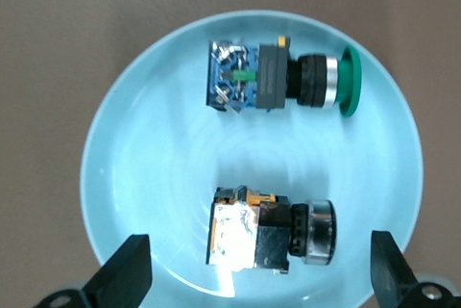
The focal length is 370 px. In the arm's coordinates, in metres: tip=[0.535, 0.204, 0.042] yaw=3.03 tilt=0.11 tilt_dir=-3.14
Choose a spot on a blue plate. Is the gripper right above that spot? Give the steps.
Blue plate: at (160, 150)
Spot straight below the gripper: (260, 215)
Gap right in the picture ≈ -0.054 m
Gap up in the picture ≈ 0.031 m
Picture right, in the arm's axes = (cos(yaw), sin(yaw)) = (cos(3.03), sin(3.03)) = (-0.994, 0.111)
Picture up, in the arm's axes = (-sin(yaw), cos(yaw)) = (-0.111, -0.994)
Move = gap right × picture right + gap up × picture up = -0.054 × (-0.994, 0.111) + 0.031 × (-0.111, -0.994) = (0.050, -0.037) m
New position = tip + move = (0.535, 0.204) + (0.050, -0.037) = (0.585, 0.167) m
Length of the move = √(0.050² + (-0.037)²) = 0.062 m
Lined up (within 0.02 m)? 0.062 ≥ 0.02, so no
